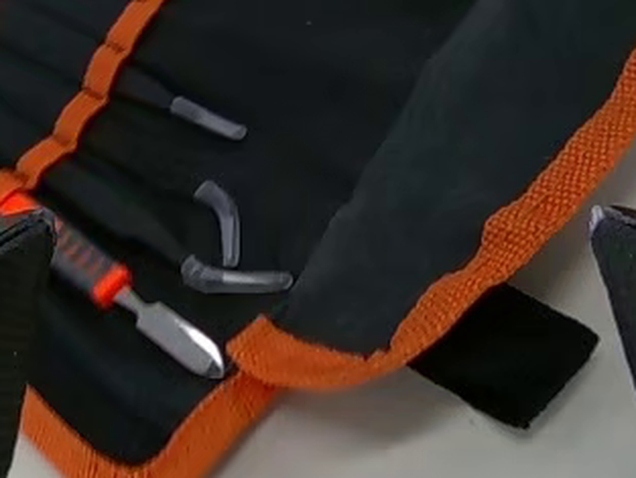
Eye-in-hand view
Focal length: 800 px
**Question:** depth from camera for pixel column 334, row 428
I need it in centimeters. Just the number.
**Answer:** 15.1

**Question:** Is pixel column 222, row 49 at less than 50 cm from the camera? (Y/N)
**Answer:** Y

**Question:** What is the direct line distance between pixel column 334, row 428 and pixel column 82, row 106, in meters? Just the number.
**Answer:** 0.116

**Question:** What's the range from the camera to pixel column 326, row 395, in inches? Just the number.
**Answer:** 6.1

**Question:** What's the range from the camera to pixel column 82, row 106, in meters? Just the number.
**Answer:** 0.214

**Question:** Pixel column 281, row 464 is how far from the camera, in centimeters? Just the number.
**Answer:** 15.2

